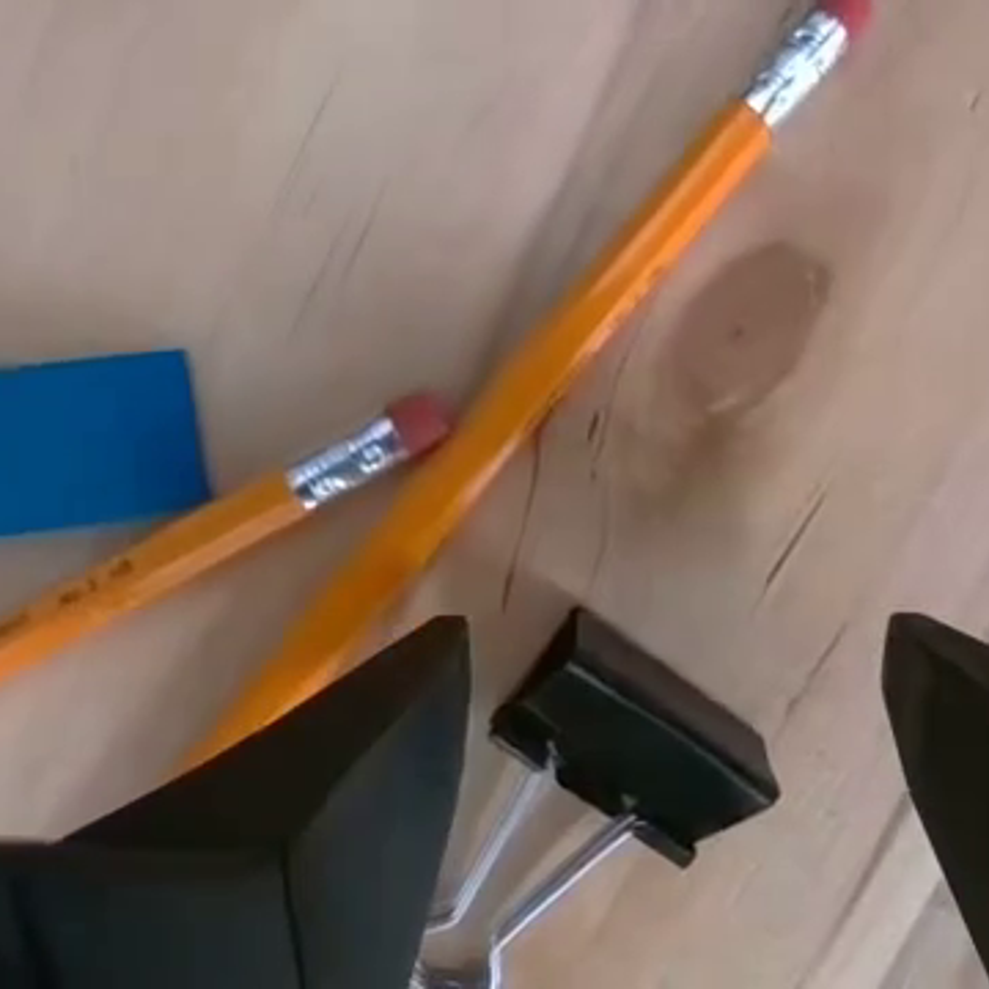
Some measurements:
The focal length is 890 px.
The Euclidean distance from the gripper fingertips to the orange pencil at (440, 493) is 3.6 centimetres.
